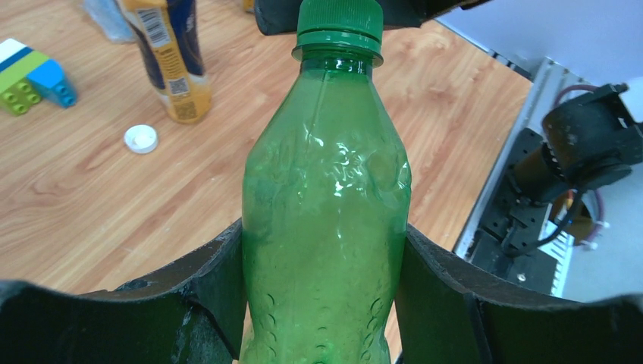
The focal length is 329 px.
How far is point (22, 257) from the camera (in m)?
0.28
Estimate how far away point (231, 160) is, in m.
0.37
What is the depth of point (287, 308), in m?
0.10
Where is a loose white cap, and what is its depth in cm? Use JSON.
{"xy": [142, 139], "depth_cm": 34.6}
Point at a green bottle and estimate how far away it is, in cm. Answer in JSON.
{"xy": [326, 167], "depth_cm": 9.5}
